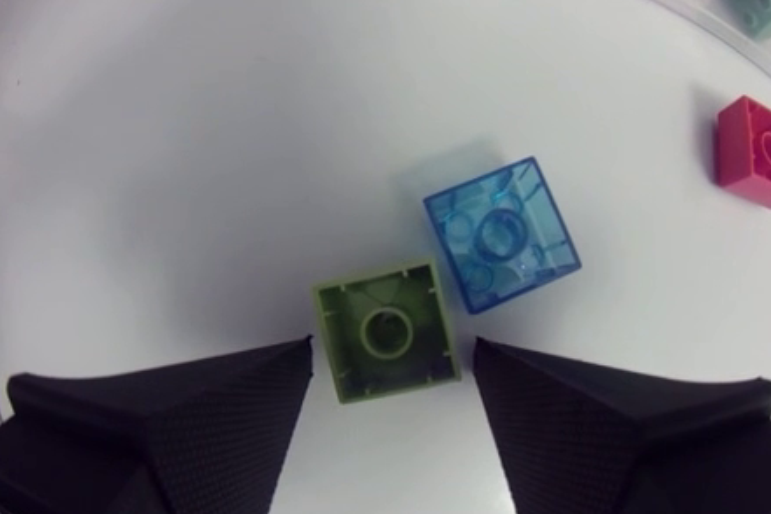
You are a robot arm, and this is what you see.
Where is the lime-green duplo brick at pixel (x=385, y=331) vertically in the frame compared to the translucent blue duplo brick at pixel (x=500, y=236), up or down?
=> Down.
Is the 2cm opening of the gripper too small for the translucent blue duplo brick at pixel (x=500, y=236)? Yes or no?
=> Yes.
